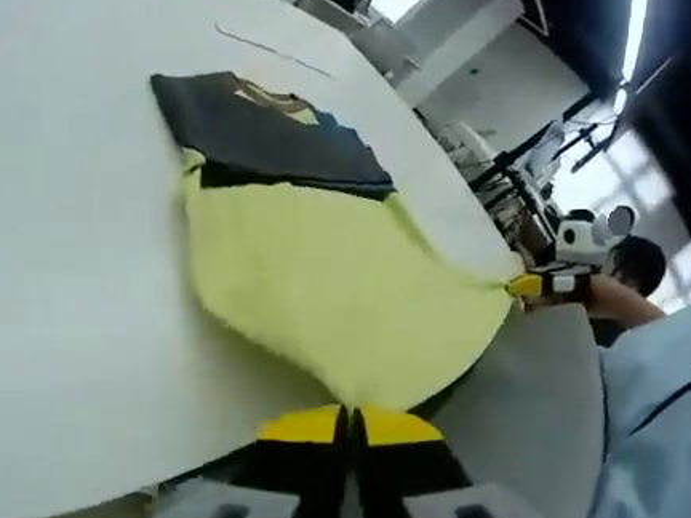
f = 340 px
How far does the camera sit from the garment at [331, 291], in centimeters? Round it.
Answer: Approximately 25 cm.
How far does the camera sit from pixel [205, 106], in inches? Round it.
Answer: Somewhere near 12 in.
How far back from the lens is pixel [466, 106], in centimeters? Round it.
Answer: The depth is 455 cm.
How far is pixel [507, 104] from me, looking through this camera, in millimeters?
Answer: It's 4176 mm away.
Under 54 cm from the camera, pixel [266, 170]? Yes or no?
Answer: yes
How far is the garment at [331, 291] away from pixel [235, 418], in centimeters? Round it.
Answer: Roughly 12 cm.
